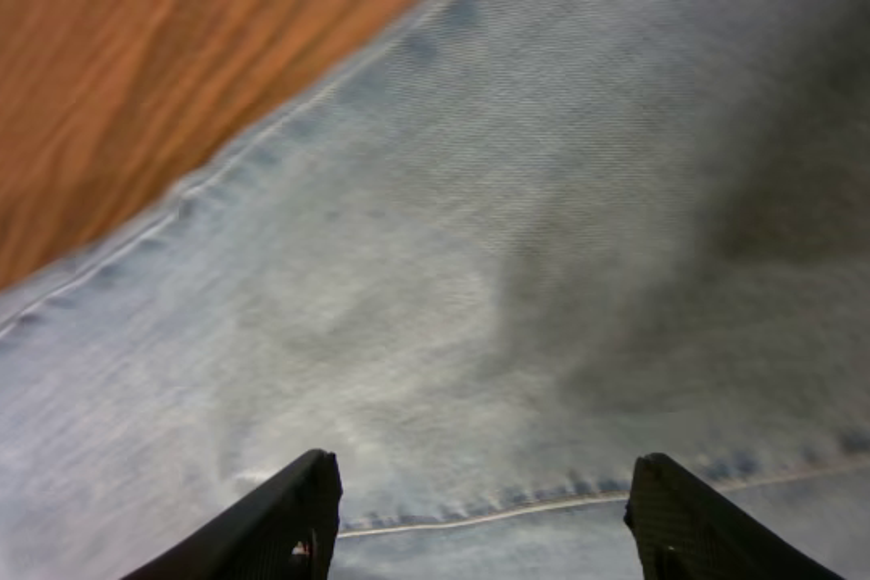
- delta to the denim seen at [601, 239] (gripper frame): Right by 31 mm, up by 25 mm, forward by 59 mm
